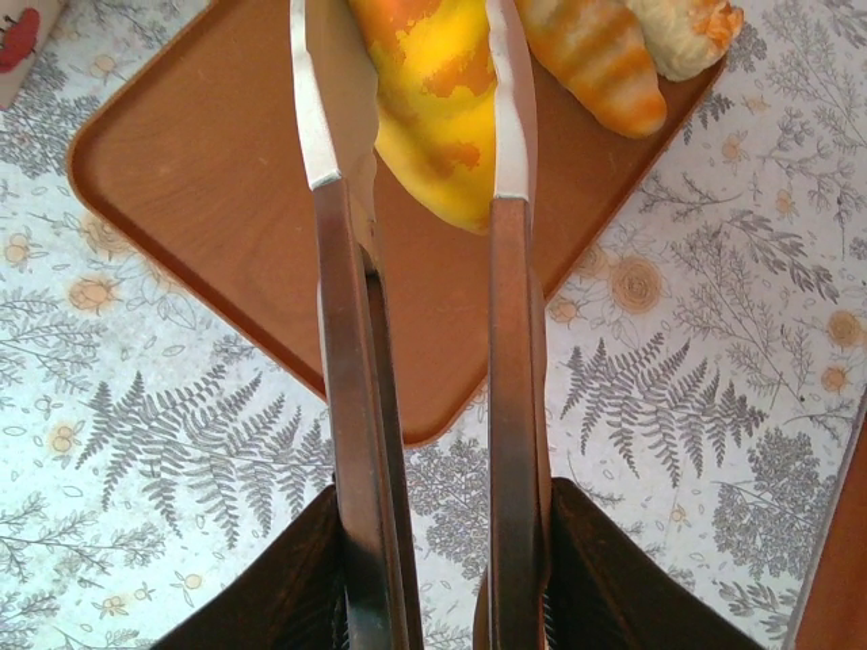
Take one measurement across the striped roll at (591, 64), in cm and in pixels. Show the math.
Physical size ≈ 6.0 cm
Endpoints: (556, 78), (646, 44)
Size in pixels = √((646 − 556)² + (78 − 44)²) = 96 px
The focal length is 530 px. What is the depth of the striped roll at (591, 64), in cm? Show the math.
Distance = focal length × physical size / size in pixels = 530 × 6.0 / 96 = 33.1 cm
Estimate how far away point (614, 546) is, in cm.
6.6
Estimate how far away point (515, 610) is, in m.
0.08
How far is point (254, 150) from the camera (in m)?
0.31
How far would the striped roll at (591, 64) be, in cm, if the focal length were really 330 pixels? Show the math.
Distance = focal length × physical size / size in pixels = 330 × 6.0 / 96 = 20.6 cm
